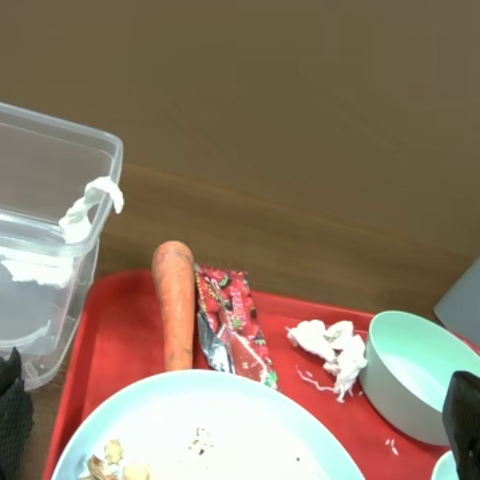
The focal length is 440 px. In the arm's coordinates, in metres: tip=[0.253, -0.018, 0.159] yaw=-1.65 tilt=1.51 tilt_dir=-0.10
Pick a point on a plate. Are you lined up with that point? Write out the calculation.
Plate: pixel (270, 429)
Spot straight below the gripper: below the picture
Error right in the picture ≈ 0.081 m
Error up in the picture ≈ 0.123 m
Picture right, in the arm's axes = (cos(yaw), sin(yaw)) = (cos(-1.65), sin(-1.65)) = (-0.079, -0.997)
Picture up, in the arm's axes = (-sin(yaw), cos(yaw)) = (0.997, -0.079)
Move = error right × picture right + error up × picture up = 0.081 × (-0.079, -0.997) + 0.123 × (0.997, -0.079) = (0.116, -0.090) m
Target = tip + move = (0.253, -0.018) + (0.116, -0.090) = (0.369, -0.108) m
Length of the move = √(0.116² + (-0.090)²) = 0.147 m
Lined up (within 0.02 m)? 0.147 ≥ 0.02, so no
